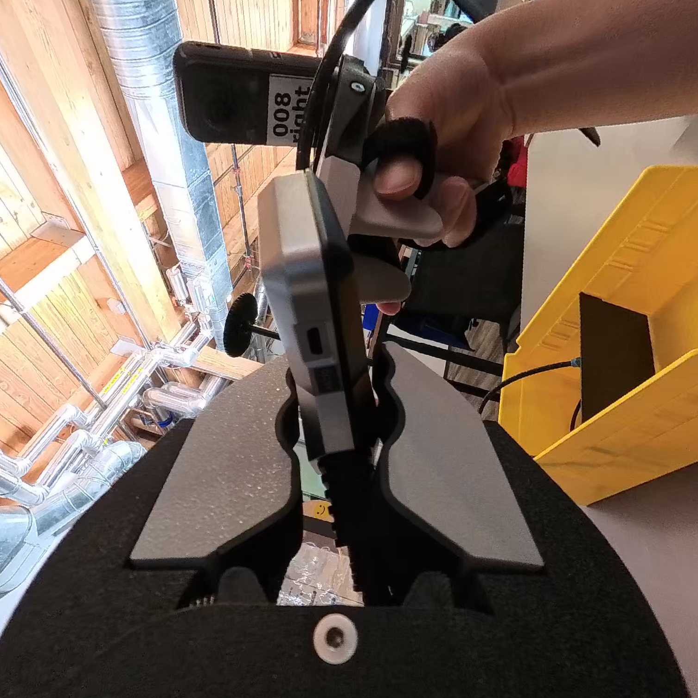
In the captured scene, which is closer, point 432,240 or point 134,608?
point 134,608

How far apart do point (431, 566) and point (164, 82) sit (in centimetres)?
277.3

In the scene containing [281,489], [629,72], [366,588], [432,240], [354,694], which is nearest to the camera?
[354,694]

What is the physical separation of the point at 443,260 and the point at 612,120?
1.41m

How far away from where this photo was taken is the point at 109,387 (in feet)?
9.79

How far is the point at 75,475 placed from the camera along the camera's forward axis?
2.69 meters

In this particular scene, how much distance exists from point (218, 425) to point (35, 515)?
10.176ft

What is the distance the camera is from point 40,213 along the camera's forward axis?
2.51 m

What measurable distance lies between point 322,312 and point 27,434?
3.72 m

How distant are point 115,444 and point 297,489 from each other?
317.4 centimetres

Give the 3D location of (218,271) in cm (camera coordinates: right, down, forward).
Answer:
(-114.0, -66.3, 328.9)

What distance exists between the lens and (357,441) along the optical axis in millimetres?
98

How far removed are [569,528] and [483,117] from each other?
0.22 metres

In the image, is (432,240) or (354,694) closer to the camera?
(354,694)

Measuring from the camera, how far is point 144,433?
4154 mm

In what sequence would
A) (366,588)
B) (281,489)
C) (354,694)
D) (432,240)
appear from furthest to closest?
(432,240), (366,588), (281,489), (354,694)

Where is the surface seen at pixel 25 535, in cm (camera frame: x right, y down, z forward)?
(-198.3, 114.5, 215.6)

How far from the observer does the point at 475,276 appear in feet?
4.97

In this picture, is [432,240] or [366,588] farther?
[432,240]

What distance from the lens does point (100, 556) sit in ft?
0.19

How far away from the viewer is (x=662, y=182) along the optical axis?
34.0cm

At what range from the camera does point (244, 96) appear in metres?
0.22

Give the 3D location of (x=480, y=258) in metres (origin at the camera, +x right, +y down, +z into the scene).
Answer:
(0.525, -0.357, 1.545)
